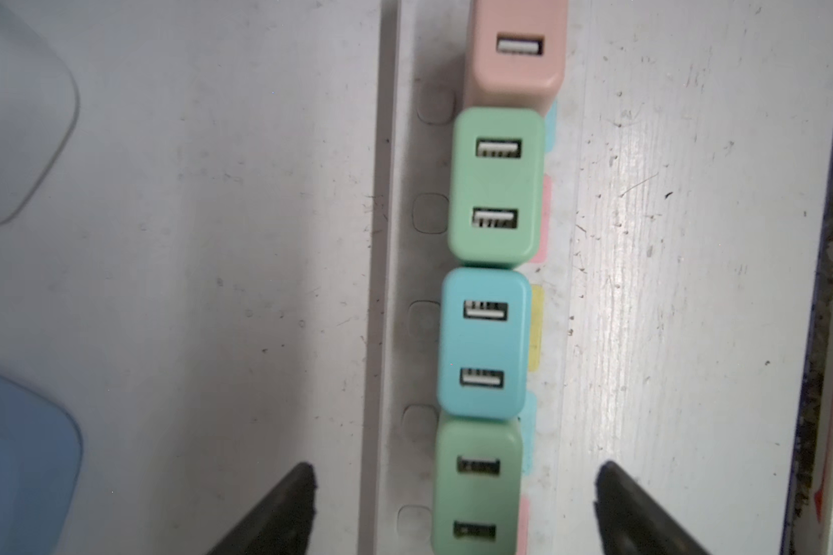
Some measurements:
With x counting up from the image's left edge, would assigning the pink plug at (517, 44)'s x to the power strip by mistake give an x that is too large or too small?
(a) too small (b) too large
b
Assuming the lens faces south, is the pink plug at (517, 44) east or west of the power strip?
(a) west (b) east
a
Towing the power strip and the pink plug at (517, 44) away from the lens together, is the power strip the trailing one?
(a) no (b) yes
a
